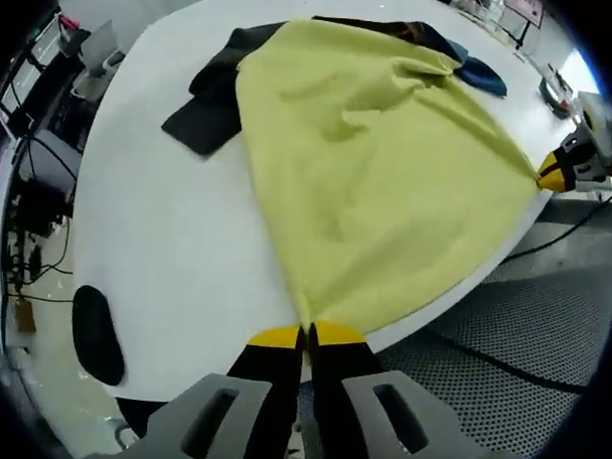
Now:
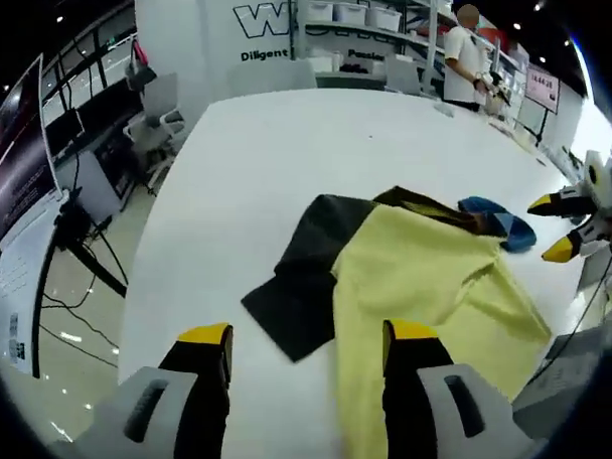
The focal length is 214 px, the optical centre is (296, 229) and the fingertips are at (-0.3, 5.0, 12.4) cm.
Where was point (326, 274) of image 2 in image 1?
[232, 71]
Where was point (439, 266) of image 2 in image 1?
[364, 60]
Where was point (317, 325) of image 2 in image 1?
[228, 122]
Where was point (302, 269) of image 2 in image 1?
[211, 76]
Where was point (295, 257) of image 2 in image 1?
[203, 70]
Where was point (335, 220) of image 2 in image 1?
[248, 39]
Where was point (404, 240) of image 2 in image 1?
[321, 41]
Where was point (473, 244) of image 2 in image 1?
[410, 50]
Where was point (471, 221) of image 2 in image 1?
[406, 33]
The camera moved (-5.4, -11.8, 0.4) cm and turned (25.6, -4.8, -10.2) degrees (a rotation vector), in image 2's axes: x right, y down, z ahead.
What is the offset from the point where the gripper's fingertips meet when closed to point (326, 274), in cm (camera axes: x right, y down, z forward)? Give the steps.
Match in image 1: (232, 71)
Lens distortion: too large to triangulate
Depth by eye ≈ 21.5 cm
Right of the camera = (x - centre x) * depth / focal length = (326 - 296) * 21.5 / 214 = 3.0 cm
Down from the camera = (y - centre y) * depth / focal length = (274 - 229) * 21.5 / 214 = 4.5 cm
From the fingertips = (right, down, depth) - fingertips = (3.0, 4.5, 21.5) - (-0.3, 5.0, 12.4) = (3.3, -0.5, 9.1) cm
Is that point where the fingertips would close? no
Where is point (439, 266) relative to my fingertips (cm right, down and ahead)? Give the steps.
Match in image 1: (364, 60)
Lens distortion: too large to triangulate
Depth by eye ≈ 22.0 cm
Right of the camera ≈ 17.7 cm
Down from the camera ≈ 4.6 cm
From the fingertips = (right, down, depth) - fingertips = (17.7, 4.6, 22.0) - (-0.3, 5.0, 12.4) = (18.0, -0.4, 9.6) cm
Is that point where the fingertips would close? no
